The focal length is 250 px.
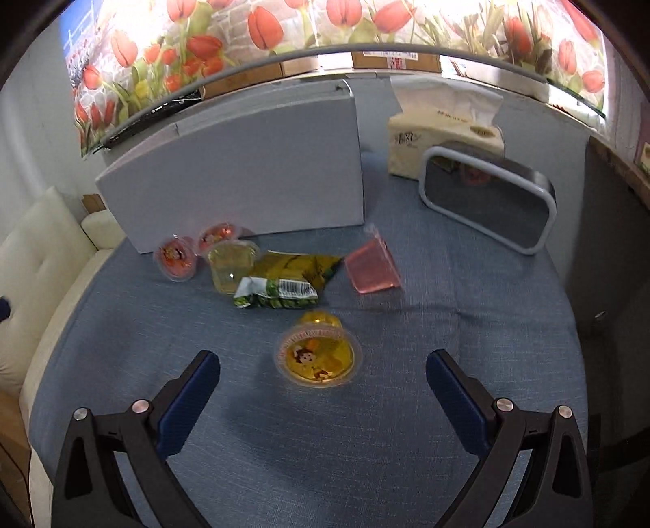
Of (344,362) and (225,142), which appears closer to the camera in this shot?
(344,362)

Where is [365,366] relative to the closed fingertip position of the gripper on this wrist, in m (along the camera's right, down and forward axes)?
(0.026, 0.016, 0.015)

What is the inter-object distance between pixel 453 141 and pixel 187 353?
1.018 ft

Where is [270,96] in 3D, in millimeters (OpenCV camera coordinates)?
(-74, -271, 289)

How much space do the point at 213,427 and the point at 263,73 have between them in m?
0.612

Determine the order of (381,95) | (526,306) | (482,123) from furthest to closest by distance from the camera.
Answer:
(381,95) → (482,123) → (526,306)

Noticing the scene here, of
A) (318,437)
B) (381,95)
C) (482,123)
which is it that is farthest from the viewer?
(381,95)

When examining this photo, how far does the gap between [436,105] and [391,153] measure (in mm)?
86

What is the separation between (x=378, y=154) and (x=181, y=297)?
0.328 m

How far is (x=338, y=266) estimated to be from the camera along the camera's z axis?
200 mm

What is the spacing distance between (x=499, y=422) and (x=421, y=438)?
0.068 m

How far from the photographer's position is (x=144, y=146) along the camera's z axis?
0.829ft

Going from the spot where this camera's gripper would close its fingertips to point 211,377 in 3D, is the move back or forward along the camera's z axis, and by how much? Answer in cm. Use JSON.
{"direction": "back", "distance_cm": 3.0}

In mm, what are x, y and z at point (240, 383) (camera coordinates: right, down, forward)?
(-52, 67, 147)

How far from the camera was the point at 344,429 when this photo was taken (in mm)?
121

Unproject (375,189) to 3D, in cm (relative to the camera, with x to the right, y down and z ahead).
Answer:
(6.3, -10.4, 26.9)

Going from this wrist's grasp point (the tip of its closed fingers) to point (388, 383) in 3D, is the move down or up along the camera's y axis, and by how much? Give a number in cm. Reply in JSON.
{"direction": "down", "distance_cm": 2.4}

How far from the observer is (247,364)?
0.511 feet

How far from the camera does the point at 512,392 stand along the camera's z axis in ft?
0.364

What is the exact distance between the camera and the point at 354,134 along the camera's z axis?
16.2 centimetres

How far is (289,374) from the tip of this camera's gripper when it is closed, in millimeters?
26

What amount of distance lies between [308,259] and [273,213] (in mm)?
71

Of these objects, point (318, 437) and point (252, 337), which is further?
point (252, 337)

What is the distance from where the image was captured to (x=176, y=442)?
0.061m

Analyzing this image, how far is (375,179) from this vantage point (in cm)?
28.6

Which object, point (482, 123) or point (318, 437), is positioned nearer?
point (318, 437)

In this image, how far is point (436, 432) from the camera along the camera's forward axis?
110mm
